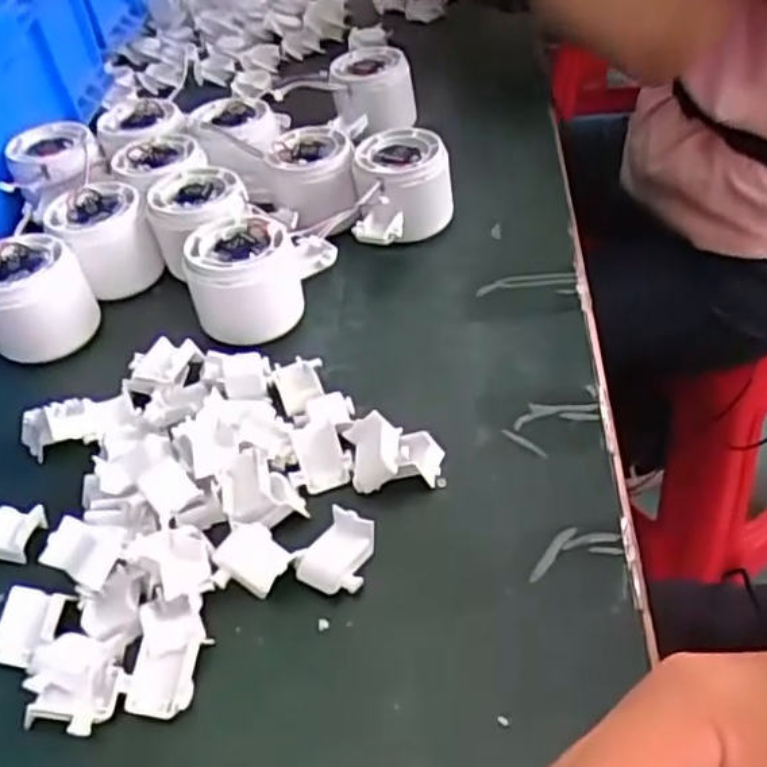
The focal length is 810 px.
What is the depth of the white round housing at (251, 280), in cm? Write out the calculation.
Endpoints: (247, 213), (246, 346)
True size ~ 7.4 cm
Size in the image = sqrt((247 - 246)**2 + (346 - 213)**2) = 133 px
Depth = focal length * true size / size in the image = 810 * 7.4 / 133 = 45.1 cm
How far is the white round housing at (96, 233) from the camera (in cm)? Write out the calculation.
Endpoints: (81, 186), (128, 298)
True size ~ 7.3 cm
Size in the image = sqrt((128 - 81)**2 + (298 - 186)**2) = 121 px
Depth = focal length * true size / size in the image = 810 * 7.3 / 121 = 48.9 cm
